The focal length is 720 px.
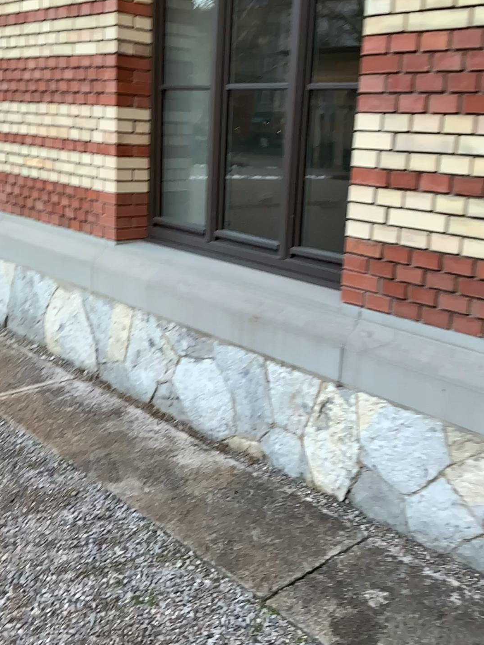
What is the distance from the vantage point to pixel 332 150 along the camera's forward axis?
3.27 metres

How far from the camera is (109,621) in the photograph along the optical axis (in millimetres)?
2325

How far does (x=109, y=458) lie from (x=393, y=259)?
1.62 meters

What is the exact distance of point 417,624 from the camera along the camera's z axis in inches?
91.8

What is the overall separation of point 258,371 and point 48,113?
2381 millimetres

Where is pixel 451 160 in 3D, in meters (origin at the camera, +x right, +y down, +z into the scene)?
(0.74, -0.57, 2.53)

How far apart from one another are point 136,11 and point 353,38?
159cm

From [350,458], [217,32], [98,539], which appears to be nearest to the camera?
[98,539]

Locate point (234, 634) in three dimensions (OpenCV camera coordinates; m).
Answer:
(-0.02, 0.98, 2.29)

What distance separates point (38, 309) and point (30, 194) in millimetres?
805

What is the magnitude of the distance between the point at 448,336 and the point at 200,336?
1.35 m

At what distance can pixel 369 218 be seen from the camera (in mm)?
2834

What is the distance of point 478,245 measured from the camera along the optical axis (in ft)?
8.24

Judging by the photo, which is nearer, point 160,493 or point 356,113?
point 356,113

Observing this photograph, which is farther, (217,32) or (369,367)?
(217,32)

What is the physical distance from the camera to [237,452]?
347 cm

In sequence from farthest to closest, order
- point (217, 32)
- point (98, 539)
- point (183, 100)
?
1. point (183, 100)
2. point (217, 32)
3. point (98, 539)

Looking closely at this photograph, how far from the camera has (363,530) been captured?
9.40 ft

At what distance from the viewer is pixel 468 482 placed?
2587 millimetres

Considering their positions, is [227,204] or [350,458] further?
[227,204]

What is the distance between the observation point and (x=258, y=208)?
366 cm

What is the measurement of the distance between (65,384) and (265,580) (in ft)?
6.83

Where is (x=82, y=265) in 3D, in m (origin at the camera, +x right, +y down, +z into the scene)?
(-0.97, -0.34, 4.31)
